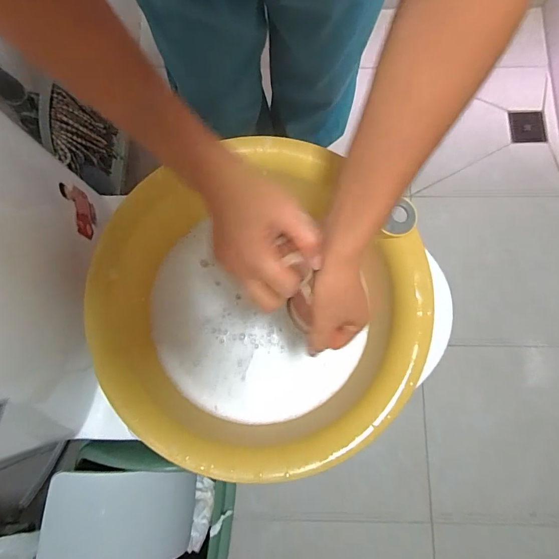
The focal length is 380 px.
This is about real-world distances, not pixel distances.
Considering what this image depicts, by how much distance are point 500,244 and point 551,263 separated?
147mm

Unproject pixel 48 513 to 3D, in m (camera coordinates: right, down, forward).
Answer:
(-0.311, 0.315, 0.508)

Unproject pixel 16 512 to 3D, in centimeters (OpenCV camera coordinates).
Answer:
(-41.0, 36.2, 58.8)

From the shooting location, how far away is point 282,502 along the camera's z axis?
90.4cm

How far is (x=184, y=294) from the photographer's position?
50.6cm

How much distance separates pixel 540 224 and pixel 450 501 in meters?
0.742

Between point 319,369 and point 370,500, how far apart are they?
0.612 meters

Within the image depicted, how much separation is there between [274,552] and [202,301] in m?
0.688

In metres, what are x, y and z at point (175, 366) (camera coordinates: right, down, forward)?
(-0.133, 0.112, 0.482)

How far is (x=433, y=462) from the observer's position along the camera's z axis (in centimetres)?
89.1

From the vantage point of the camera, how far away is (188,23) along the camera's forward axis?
17.88 inches

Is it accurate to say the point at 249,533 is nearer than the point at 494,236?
Yes

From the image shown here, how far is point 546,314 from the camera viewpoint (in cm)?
97.9

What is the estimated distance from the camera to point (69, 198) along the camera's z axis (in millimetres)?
488

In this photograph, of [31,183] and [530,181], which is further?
[530,181]

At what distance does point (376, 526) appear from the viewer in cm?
87.2

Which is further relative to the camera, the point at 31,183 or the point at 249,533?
the point at 249,533

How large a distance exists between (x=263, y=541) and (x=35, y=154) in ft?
2.912

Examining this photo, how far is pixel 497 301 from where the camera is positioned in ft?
3.138

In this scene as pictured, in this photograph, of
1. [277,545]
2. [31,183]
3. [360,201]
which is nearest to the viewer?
[360,201]

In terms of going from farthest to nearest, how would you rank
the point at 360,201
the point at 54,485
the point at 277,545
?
the point at 277,545
the point at 54,485
the point at 360,201

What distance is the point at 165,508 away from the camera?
0.601m
